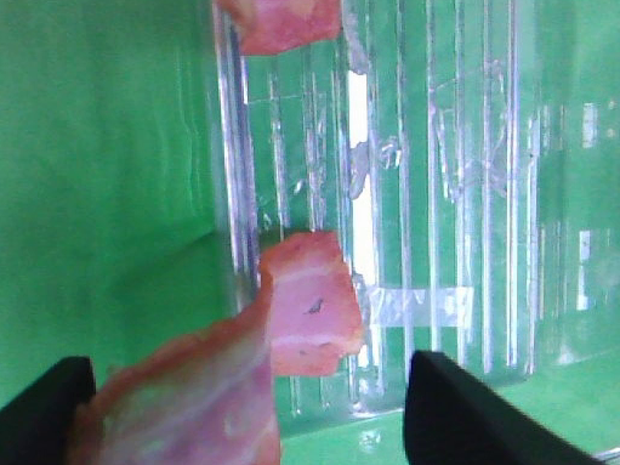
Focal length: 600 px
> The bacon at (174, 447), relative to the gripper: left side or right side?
My answer: left.
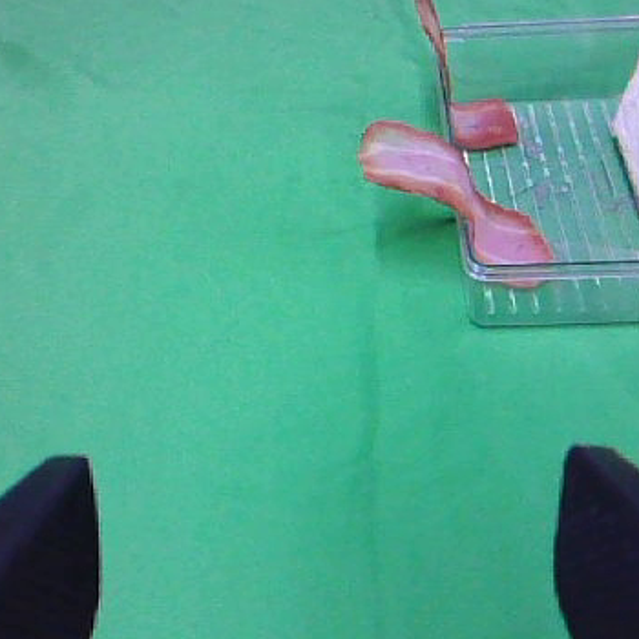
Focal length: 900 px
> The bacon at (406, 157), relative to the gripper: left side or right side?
My answer: right.
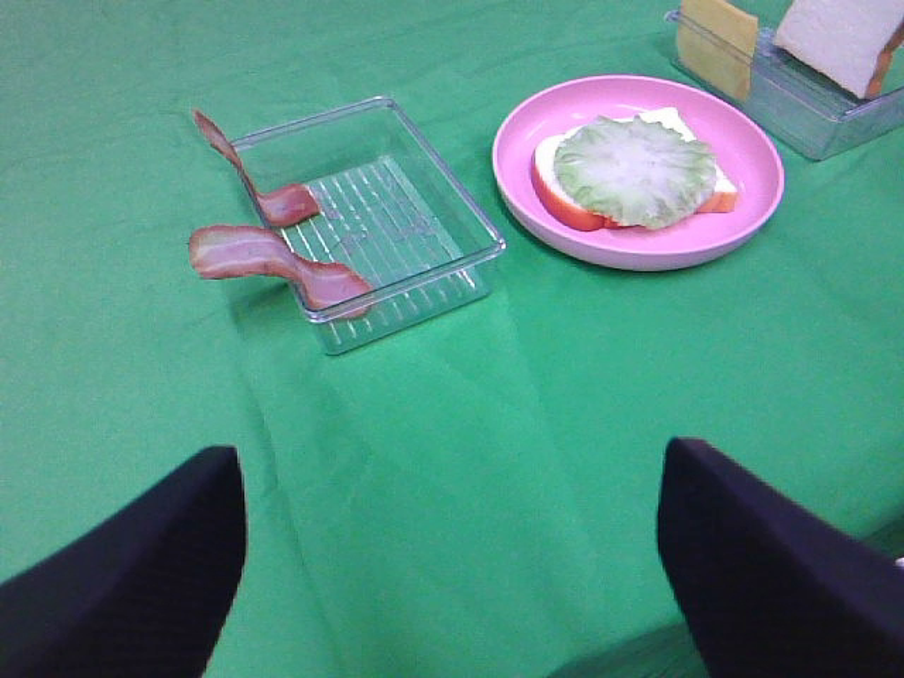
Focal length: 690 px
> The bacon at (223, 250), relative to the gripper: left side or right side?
My answer: left.
